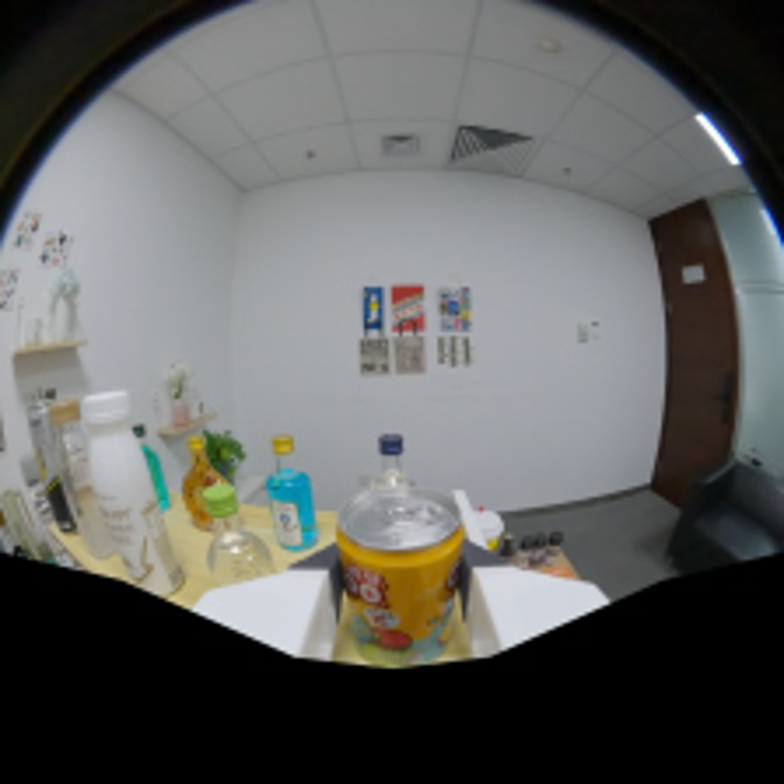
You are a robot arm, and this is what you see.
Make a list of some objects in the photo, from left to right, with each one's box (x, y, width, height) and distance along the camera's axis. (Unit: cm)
1. green bottle: [133, 424, 39, 87]; 25.1 cm
2. glass bottle with wooden cap: [182, 438, 46, 94]; 23.2 cm
3. clear bottle with green cap: [203, 483, 73, 101]; 12.5 cm
4. green potted plant: [203, 430, 42, 53]; 129.8 cm
5. blue liquid bottle: [266, 434, 52, 116]; 21.9 cm

